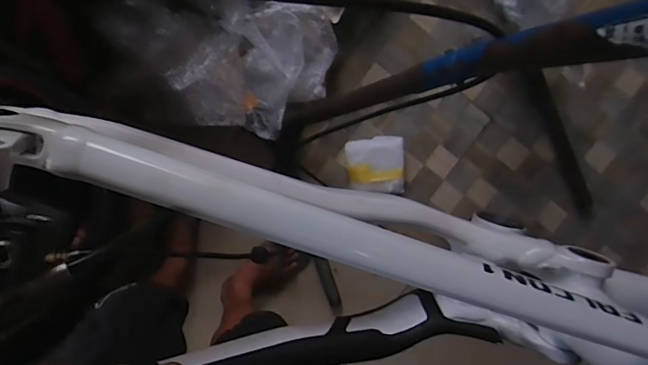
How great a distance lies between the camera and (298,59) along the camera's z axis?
1.083 metres

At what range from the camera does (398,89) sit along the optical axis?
0.772 m

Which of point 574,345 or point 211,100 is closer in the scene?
point 574,345

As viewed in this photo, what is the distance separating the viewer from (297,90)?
1.141m

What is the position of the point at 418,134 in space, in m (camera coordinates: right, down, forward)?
(0.241, -0.123, 1.214)

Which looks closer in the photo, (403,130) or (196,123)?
(196,123)

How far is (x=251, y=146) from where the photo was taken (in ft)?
3.768

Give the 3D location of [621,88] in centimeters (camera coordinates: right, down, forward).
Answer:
(77.5, -24.5, 123.4)

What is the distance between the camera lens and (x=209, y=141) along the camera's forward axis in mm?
1155

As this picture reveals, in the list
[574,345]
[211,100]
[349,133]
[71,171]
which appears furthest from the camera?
[349,133]

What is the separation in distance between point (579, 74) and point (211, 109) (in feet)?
2.845

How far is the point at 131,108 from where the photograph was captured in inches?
42.77

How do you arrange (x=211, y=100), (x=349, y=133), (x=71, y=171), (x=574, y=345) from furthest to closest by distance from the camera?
1. (x=349, y=133)
2. (x=211, y=100)
3. (x=574, y=345)
4. (x=71, y=171)

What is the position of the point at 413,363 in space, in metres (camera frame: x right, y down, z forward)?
(0.214, 0.433, 1.135)

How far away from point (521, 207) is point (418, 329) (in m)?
0.930

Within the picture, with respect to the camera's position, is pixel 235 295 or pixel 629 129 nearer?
pixel 235 295

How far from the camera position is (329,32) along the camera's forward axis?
1123 millimetres

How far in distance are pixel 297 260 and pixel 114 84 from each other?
0.610m

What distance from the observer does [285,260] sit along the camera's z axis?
123.0cm

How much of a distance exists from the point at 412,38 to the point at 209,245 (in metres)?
0.722

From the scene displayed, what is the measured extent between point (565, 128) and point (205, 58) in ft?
3.016

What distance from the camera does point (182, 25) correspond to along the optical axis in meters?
1.047

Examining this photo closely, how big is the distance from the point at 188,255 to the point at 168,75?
429 millimetres
